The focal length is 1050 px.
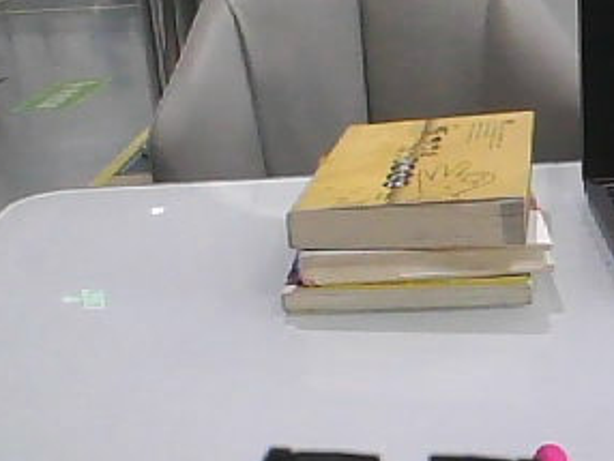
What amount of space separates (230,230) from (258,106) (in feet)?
1.248

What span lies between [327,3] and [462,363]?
0.695m

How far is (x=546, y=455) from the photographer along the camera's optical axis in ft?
1.443

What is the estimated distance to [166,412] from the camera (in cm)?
54.4

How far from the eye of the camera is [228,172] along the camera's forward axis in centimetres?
112.5

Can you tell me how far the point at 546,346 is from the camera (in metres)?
0.576

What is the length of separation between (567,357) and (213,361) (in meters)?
0.197

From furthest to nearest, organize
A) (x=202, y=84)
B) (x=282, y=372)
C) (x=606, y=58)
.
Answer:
(x=202, y=84) → (x=606, y=58) → (x=282, y=372)

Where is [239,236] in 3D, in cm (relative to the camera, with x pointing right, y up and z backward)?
(-5.0, -0.5, -79.7)

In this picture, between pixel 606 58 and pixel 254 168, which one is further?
pixel 254 168

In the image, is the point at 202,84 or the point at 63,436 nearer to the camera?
the point at 63,436

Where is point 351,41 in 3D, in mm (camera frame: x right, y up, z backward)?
(50, 210, -1189)

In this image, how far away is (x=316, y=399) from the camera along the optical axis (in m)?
0.543

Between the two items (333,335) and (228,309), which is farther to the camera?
(228,309)

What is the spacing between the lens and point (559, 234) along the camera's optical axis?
73.8 centimetres

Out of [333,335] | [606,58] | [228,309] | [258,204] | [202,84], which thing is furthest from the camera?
[202,84]

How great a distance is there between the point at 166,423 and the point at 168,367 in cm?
6.5

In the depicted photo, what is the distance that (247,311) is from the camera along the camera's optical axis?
0.661 meters

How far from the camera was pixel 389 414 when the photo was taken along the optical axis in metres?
0.519

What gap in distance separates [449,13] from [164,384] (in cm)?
70.7

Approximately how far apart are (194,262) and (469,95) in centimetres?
52.0

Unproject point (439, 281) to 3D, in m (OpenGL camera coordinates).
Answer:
(0.080, -0.031, -0.634)

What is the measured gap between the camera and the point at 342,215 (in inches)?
25.01
